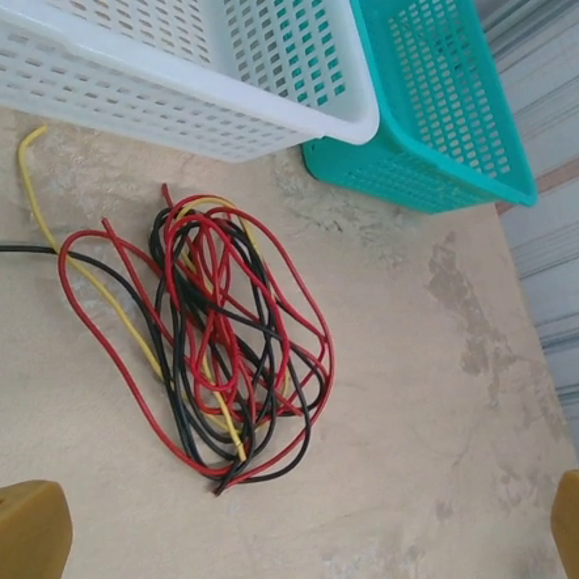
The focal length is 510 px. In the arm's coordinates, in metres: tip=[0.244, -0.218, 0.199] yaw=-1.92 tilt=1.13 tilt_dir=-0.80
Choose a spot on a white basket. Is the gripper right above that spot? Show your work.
White basket: pixel (223, 79)
Where the gripper would land: (6, 540)
Error right in the image ≈ 0.011 m
Error up in the image ≈ 0.192 m
Image right, in the arm's axes = (cos(yaw), sin(yaw)) = (cos(-1.92), sin(-1.92)) = (-0.342, -0.940)
Image up, in the arm's axes = (-sin(yaw), cos(yaw)) = (0.940, -0.342)
Move = error right * image right + error up * image up = 0.011 * (-0.342, -0.940) + 0.192 * (0.940, -0.342) = (0.177, -0.076) m
New position = tip + move = (0.244, -0.218) + (0.177, -0.076) = (0.421, -0.294) m
Length of the move = sqrt(0.177^2 + (-0.076)^2) = 0.193 m
Lined up (within 0.02 m)? 0.193 >= 0.02, so no
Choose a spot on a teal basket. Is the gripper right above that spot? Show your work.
Teal basket: pixel (401, 167)
Where the gripper would land: (6, 540)
Error right in the image ≈ 0.197 m
Error up in the image ≈ 0.281 m
Image right, in the arm's axes = (cos(yaw), sin(yaw)) = (cos(-1.92), sin(-1.92)) = (-0.342, -0.940)
Image up, in the arm's axes = (-sin(yaw), cos(yaw)) = (0.940, -0.342)
Move = error right * image right + error up * image up = 0.197 * (-0.342, -0.940) + 0.281 * (0.940, -0.342) = (0.197, -0.281) m
New position = tip + move = (0.244, -0.218) + (0.197, -0.281) = (0.441, -0.499) m
Length of the move = sqrt(0.197^2 + (-0.281)^2) = 0.343 m
Lined up (within 0.02 m)? 0.343 >= 0.02, so no
